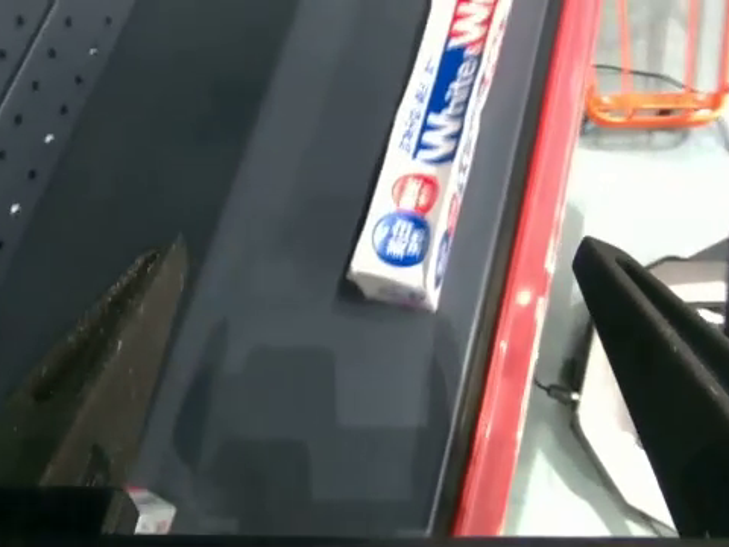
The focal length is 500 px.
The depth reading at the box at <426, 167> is 0.222 m.
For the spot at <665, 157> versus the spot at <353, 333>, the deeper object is the spot at <665, 157>.
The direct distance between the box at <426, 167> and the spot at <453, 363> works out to 0.089 m.
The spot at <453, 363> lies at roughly 0.228 m from the camera.
